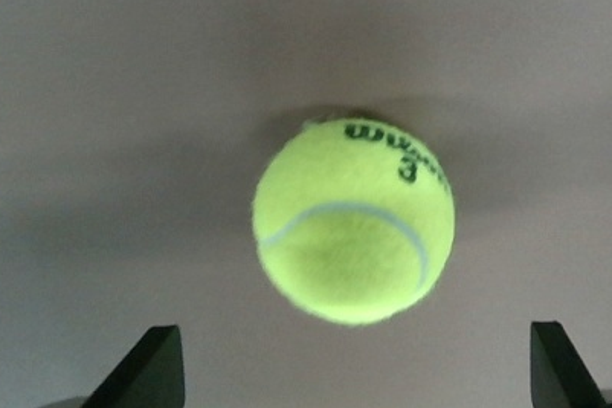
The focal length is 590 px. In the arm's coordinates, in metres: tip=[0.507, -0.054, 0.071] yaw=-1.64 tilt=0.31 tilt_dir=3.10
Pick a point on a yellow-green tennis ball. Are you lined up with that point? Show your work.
Yellow-green tennis ball: at (353, 204)
Going straight down, the gripper lands at: (359, 285)
Offset right in the image ~ -0.002 m
Offset up in the image ~ 0.024 m
Image right, in the arm's axes = (cos(yaw), sin(yaw)) = (cos(-1.64), sin(-1.64)) = (-0.069, -0.998)
Image up, in the arm's axes = (-sin(yaw), cos(yaw)) = (0.998, -0.069)
Move = offset right * image right + offset up * image up = -0.002 * (-0.069, -0.998) + 0.024 * (0.998, -0.069) = (0.024, 0.000) m
Goal = tip + move = (0.507, -0.054) + (0.024, 0.000) = (0.531, -0.054) m
Length of the move = sqrt(0.024**2 + 0.000**2) = 0.024 m
Lined up (within 0.02 m)? 0.024 >= 0.02, so no
